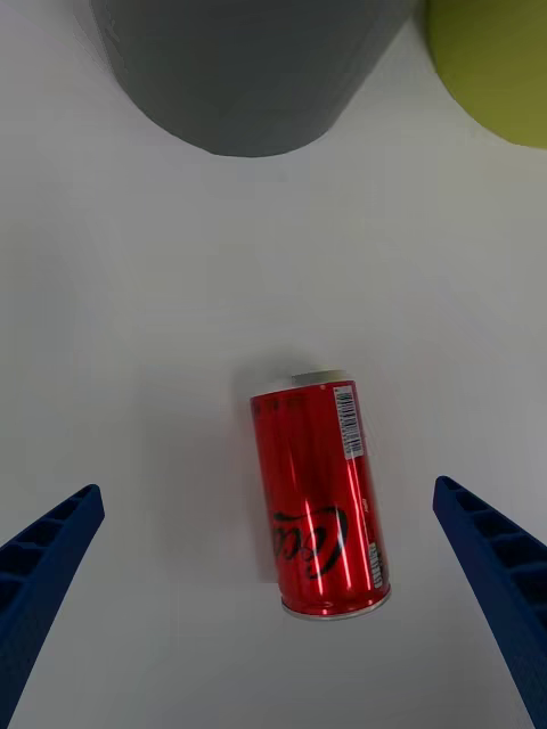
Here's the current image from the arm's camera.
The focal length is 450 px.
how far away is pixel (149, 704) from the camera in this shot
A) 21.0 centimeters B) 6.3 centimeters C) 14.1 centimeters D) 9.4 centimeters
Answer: A) 21.0 centimeters
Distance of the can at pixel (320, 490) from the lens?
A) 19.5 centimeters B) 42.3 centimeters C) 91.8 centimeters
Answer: A) 19.5 centimeters
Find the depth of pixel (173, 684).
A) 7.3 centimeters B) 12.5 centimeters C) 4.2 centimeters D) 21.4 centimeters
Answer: D) 21.4 centimeters
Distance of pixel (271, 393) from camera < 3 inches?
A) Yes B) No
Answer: B) No
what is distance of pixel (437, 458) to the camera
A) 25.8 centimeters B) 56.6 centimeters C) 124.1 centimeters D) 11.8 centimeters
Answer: A) 25.8 centimeters
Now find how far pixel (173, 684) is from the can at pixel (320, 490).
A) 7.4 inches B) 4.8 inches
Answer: B) 4.8 inches
